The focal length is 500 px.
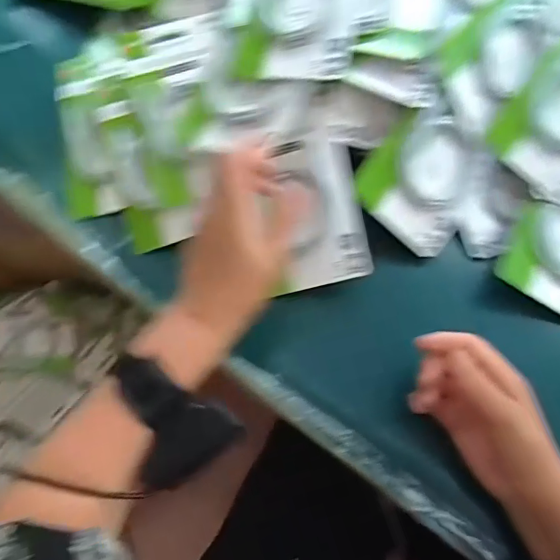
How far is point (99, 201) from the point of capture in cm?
48.8

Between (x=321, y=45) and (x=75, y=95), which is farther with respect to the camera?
(x=75, y=95)

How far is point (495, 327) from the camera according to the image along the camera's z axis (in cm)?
47.5

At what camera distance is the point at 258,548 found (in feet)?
1.837

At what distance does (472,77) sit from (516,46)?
2.90 inches

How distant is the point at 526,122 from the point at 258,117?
9.67 inches

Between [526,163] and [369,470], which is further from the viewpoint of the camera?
[526,163]

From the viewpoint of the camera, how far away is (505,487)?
35.2cm

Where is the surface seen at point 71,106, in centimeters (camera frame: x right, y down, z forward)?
(-20.9, -17.4, 51.2)

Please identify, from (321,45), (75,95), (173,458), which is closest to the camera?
(173,458)

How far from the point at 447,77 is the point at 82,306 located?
0.804 metres

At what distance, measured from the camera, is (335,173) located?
451mm

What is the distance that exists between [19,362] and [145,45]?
682 millimetres

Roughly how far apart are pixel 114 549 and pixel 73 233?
0.288 metres

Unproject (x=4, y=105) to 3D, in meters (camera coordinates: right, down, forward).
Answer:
(-0.633, -0.401, 1.172)

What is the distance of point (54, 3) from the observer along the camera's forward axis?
0.596m

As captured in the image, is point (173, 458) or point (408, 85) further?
point (408, 85)

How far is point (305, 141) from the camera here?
0.463 meters

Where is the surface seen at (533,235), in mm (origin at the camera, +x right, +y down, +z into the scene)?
(229, -40, 450)

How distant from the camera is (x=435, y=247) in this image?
0.463m

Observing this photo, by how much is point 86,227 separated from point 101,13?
0.879 feet

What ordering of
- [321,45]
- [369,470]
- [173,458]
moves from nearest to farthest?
[173,458]
[369,470]
[321,45]

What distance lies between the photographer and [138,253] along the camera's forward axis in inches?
18.43
